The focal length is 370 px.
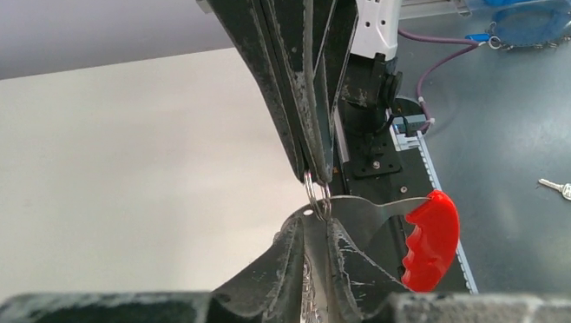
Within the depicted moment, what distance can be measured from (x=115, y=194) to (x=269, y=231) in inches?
9.77

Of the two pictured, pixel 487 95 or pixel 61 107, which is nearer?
pixel 487 95

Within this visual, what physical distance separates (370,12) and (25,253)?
56.5cm

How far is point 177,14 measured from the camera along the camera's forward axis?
76.2 centimetres

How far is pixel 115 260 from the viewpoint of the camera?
0.522 metres

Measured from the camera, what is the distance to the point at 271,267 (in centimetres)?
9.3

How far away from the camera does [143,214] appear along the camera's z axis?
1.834 ft

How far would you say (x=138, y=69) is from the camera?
75.2 centimetres

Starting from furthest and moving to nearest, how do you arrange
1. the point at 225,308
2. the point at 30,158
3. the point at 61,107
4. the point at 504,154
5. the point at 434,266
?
the point at 61,107 → the point at 30,158 → the point at 504,154 → the point at 434,266 → the point at 225,308

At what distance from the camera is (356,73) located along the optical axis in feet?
1.563

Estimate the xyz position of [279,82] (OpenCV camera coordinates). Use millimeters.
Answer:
(-1, -25, 124)

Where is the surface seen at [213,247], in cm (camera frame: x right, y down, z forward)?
(-9.7, 11.7, 51.3)

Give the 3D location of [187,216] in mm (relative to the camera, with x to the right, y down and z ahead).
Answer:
(-140, 80, 547)

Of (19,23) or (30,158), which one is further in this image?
(19,23)

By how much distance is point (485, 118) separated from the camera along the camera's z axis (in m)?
0.569

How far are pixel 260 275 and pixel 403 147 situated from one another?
509 millimetres

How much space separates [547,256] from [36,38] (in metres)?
0.954

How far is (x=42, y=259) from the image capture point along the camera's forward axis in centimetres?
53.7

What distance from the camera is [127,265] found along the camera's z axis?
515mm

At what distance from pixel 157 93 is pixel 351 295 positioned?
27.35 inches

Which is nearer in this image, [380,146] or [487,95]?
[380,146]

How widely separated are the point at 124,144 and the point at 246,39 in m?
0.580

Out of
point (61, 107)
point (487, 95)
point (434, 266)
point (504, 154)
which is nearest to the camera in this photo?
point (434, 266)
